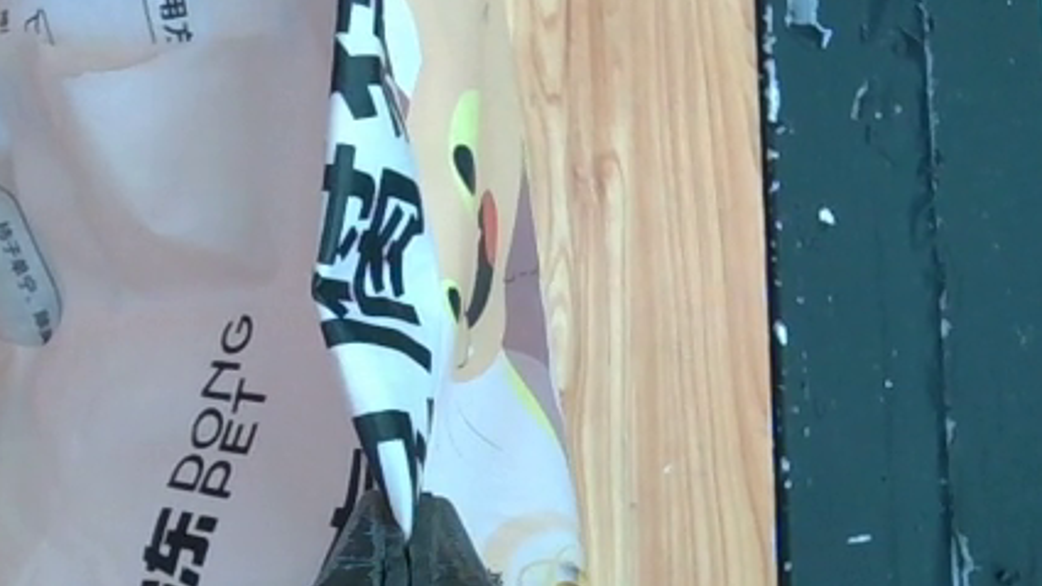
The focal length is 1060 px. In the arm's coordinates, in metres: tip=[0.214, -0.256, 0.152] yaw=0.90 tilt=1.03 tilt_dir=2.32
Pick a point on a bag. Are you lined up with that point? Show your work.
Bag: pixel (136, 408)
Where the gripper would land if it went straight down: (278, 519)
Error right in the picture: about -0.038 m
Error up in the picture: about 0.017 m
Picture right, in the arm's axes = (cos(yaw), sin(yaw)) = (cos(0.90), sin(0.90)) = (0.622, 0.783)
Picture up, in the arm's axes = (-sin(yaw), cos(yaw)) = (-0.783, 0.622)
Move = error right * picture right + error up * picture up = -0.038 * (0.622, 0.783) + 0.017 * (-0.783, 0.622) = (-0.037, -0.019) m
Target = tip + move = (0.214, -0.256) + (-0.037, -0.019) = (0.177, -0.275) m
Distance to move = sqrt((-0.037)^2 + (-0.019)^2) = 0.042 m
Lined up (within 0.02 m)? 0.042 >= 0.02, so no
